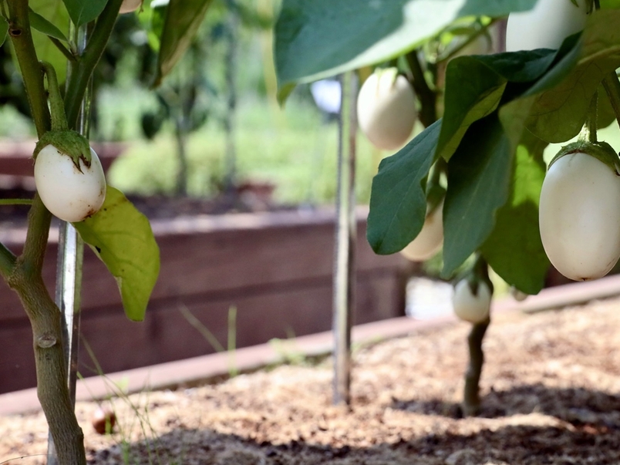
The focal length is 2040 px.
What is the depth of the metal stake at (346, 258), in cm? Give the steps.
Endpoints: (348, 71), (339, 405)
Actual size ≈ 24.6 cm
Apparent size = √((348 − 339)² + (405 − 71)²) = 334 px
Depth = focal length × actual size / apparent size = 2040 × 24.6 / 334 = 150.3 cm
